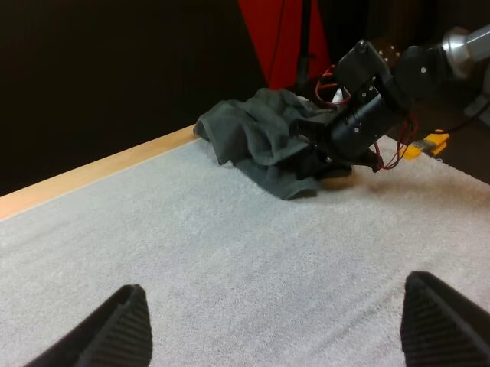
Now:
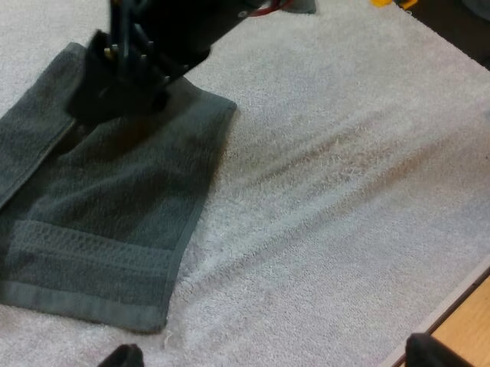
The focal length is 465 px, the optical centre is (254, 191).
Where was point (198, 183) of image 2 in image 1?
out of view
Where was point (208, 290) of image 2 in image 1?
out of view
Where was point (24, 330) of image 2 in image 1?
out of view
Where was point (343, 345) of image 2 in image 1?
out of view
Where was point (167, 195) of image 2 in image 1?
out of view
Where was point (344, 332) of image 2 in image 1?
out of view
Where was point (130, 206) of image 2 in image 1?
out of view
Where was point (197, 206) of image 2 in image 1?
out of view
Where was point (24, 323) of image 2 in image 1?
out of view
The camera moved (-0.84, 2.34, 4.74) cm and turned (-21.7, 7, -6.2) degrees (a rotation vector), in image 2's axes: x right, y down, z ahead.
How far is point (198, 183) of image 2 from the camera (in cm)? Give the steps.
In image 1: out of view, so can't triangulate
Depth ≈ 45.2 cm
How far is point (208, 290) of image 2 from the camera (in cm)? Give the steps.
In image 1: out of view, so can't triangulate
Depth ≈ 39.5 cm
